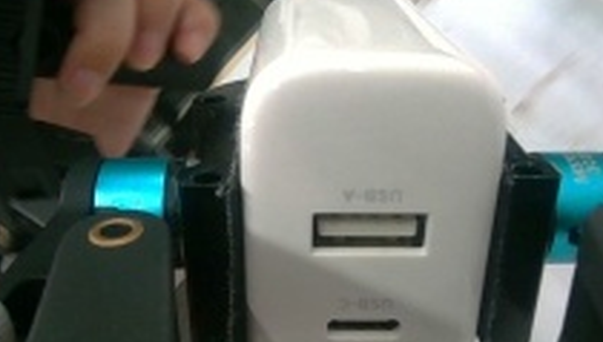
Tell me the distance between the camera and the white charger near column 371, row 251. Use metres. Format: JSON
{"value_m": 0.085}

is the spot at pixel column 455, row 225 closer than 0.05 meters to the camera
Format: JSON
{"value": false}

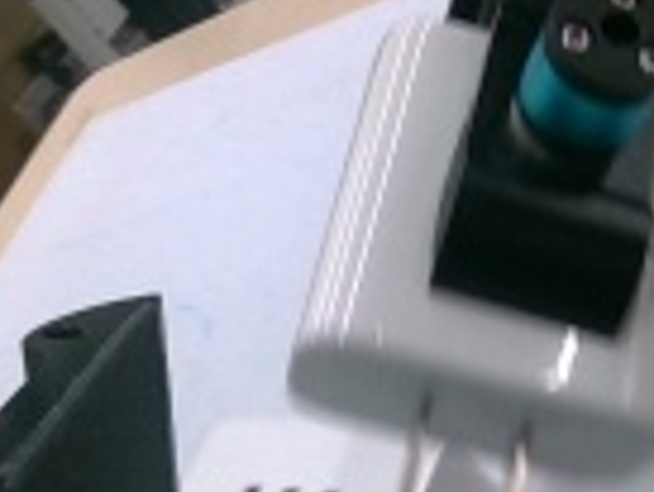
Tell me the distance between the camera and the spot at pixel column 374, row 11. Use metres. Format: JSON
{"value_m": 0.524}

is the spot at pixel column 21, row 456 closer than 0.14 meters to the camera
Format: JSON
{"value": true}

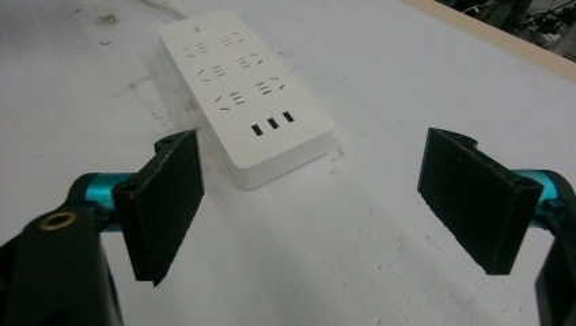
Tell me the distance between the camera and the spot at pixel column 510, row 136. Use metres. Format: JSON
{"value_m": 0.260}

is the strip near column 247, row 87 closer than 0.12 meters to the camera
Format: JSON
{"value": false}

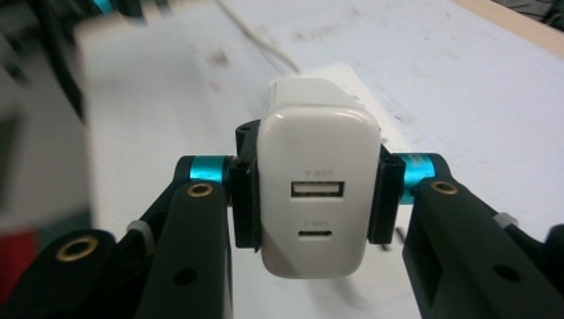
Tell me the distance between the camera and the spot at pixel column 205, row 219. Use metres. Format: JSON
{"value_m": 0.065}

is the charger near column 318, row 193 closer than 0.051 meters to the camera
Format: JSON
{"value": false}

